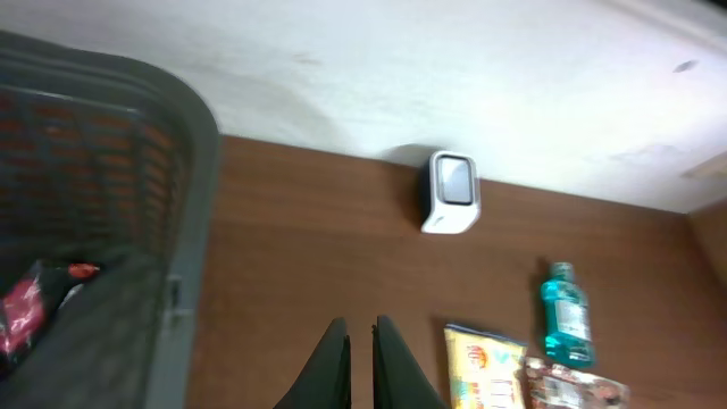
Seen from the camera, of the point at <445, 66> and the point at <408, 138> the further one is the point at <408, 138>.
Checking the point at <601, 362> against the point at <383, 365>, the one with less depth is the point at <383, 365>.
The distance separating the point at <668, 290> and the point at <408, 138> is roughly 701 millimetres.
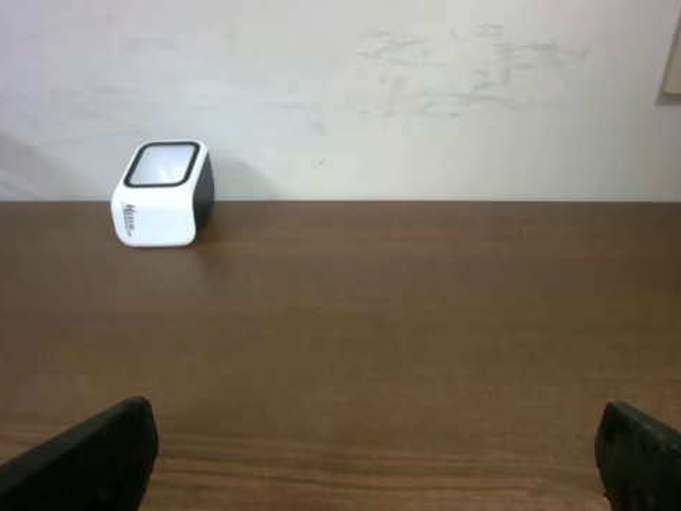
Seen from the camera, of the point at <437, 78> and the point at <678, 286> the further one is the point at <437, 78>.
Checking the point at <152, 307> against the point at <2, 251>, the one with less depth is the point at <152, 307>.
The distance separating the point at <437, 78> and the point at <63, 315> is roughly 472 millimetres.
